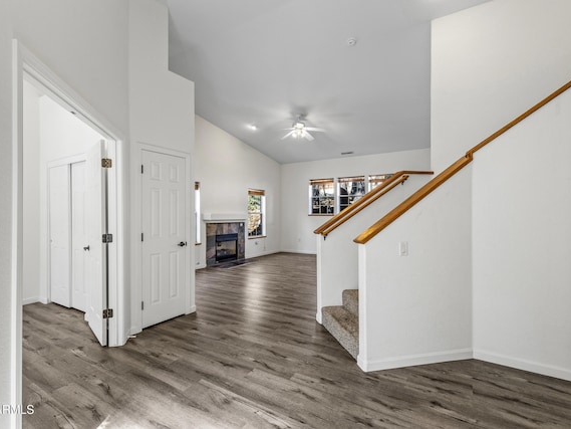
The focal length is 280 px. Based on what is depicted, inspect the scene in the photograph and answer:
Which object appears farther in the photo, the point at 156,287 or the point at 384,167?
the point at 384,167

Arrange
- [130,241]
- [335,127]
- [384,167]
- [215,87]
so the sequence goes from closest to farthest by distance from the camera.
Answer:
1. [130,241]
2. [215,87]
3. [335,127]
4. [384,167]

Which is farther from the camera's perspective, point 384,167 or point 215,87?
point 384,167

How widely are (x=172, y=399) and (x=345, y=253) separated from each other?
2123 mm

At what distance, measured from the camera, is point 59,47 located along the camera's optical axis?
167 centimetres

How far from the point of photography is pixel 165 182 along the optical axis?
3282mm

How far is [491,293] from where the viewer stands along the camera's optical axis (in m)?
2.35

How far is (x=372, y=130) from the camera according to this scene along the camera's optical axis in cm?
640

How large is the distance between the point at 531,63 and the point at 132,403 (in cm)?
435

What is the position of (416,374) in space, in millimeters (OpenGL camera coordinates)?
(1018, -1236, -2185)

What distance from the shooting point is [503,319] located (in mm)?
2316

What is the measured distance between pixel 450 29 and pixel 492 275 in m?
2.59

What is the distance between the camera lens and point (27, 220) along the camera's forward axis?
3.92 metres

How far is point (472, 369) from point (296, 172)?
7.46 metres

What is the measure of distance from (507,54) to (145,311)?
452 centimetres

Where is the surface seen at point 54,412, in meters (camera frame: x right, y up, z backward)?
(-1.48, -1.27, -1.79)

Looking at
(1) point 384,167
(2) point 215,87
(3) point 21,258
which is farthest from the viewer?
(1) point 384,167

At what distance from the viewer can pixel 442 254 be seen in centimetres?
234

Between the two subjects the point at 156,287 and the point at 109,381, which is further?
the point at 156,287

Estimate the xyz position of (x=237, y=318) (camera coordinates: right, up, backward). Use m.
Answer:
(-0.58, -1.25, -3.36)

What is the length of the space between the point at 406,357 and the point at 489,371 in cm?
63

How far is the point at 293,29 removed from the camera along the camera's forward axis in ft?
12.0

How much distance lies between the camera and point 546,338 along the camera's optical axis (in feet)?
7.12
